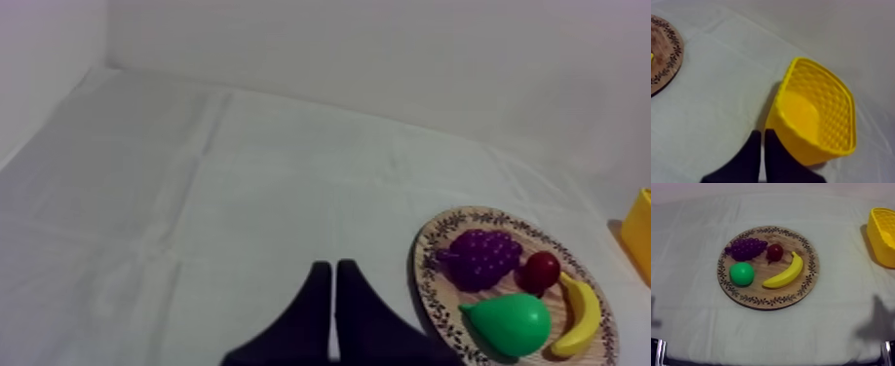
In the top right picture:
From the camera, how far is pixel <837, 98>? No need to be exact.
It's 18 in away.
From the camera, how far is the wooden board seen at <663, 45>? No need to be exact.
It's 15 in away.
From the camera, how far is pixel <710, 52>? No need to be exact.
It's 17 in away.
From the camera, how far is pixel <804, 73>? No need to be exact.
It's 18 in away.
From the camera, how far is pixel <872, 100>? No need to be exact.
It's 27 in away.
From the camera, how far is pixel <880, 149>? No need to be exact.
It's 21 in away.
